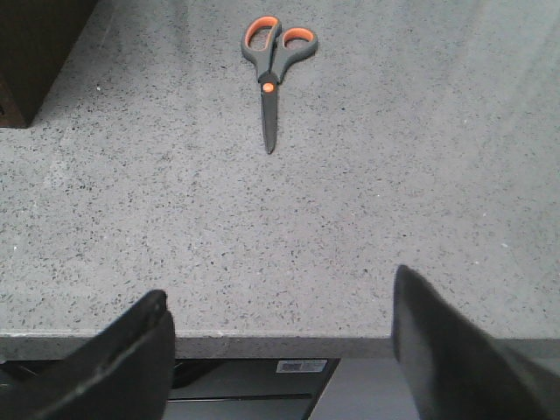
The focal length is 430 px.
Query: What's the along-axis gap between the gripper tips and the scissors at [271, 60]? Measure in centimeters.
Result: That'd be 35.5 cm.
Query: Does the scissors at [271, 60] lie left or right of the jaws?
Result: I'd say left.
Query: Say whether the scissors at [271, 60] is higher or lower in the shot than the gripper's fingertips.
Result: The scissors at [271, 60] is higher in the shot.
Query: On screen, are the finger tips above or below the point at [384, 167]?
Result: The finger tips appear below the point at [384, 167] in the shot.
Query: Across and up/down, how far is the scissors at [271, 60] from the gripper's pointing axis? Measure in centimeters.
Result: Shift 1.1 cm to the left and 5.0 cm up.
